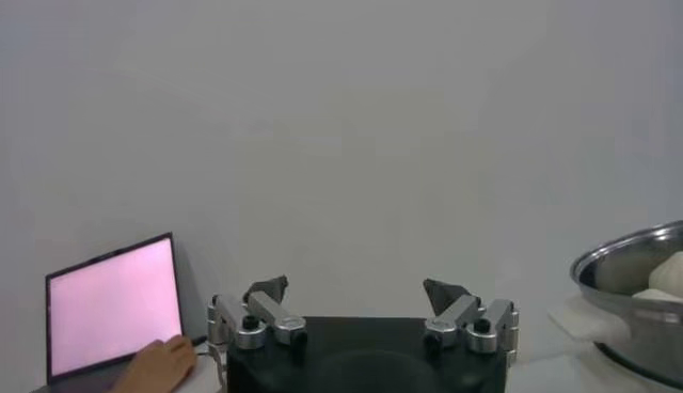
The laptop screen @ [112, 303] is how far from the camera?
[A] 121.4 centimeters [B] 77.1 centimeters
B
The spot at [184, 351] is how far from the camera?
[A] 54.5 centimeters [B] 7.3 centimeters [C] 27.9 centimeters [D] 14.3 centimeters
A
The spot at [360, 239] is how far from the camera?
[A] 169.4 centimeters [B] 70.8 centimeters [C] 45.7 centimeters [D] 109.5 centimeters
B
The spot at [129, 235] is how far from the camera?
[A] 171.8 centimeters [B] 361.9 centimeters [C] 38.7 centimeters [D] 81.6 centimeters
D
The spot at [612, 24] is how far from the camera?
[A] 19.0 centimeters [B] 34.1 centimeters [C] 109.4 centimeters [D] 61.1 centimeters
D
The spot at [118, 34] is how far from the camera?
[A] 18.8 centimeters [B] 38.8 centimeters [C] 80.0 centimeters [D] 165.2 centimeters
C
Work out how far the spot at [177, 74] is from the camera's viewpoint.
[A] 46.4 centimeters [B] 130.3 centimeters [C] 27.7 centimeters [D] 77.7 centimeters
D
Need depth of the spot at [605, 270] from the camera.
[A] 44.1 centimeters [B] 31.4 centimeters
A
